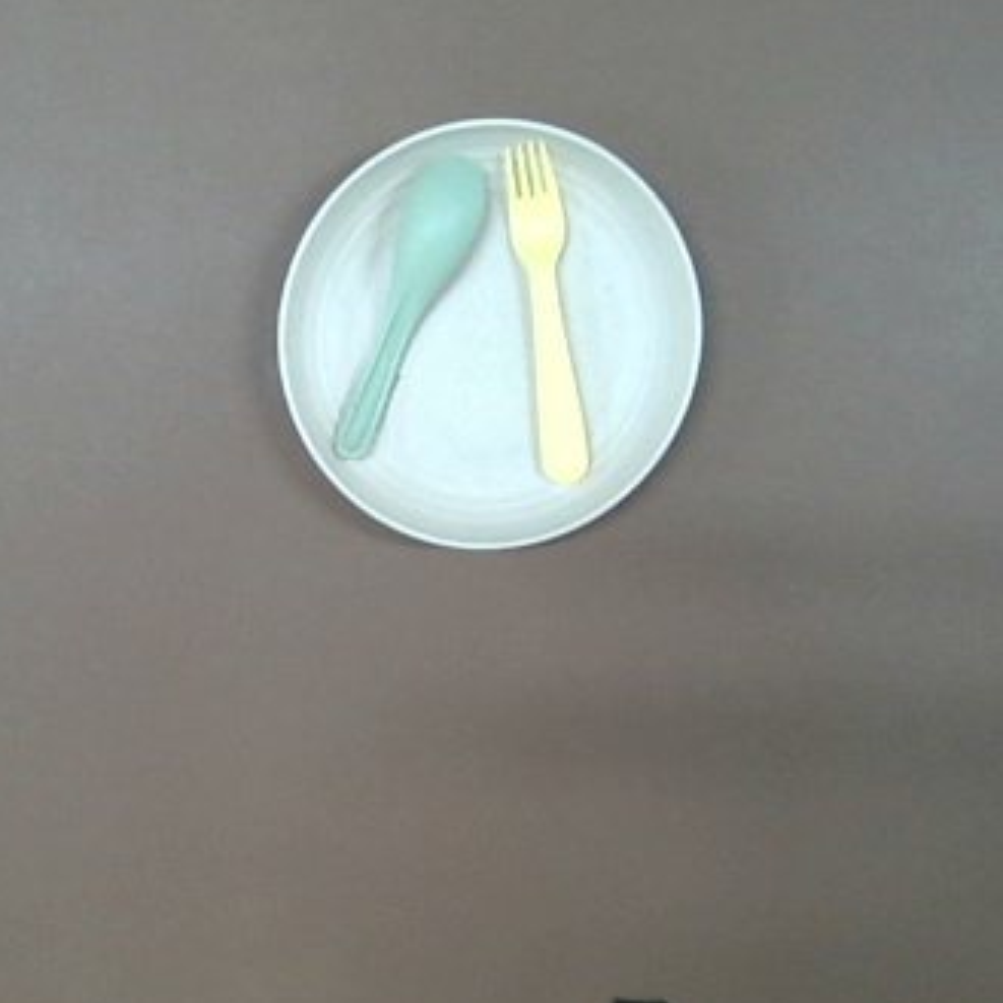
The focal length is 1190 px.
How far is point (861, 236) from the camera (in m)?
0.56
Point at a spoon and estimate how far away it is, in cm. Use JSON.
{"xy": [443, 208], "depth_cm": 55.4}
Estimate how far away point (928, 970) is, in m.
0.63
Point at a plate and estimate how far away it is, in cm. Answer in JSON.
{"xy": [452, 477], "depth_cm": 59.2}
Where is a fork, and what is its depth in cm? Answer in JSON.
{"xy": [541, 233], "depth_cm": 55.9}
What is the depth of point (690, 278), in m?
0.55
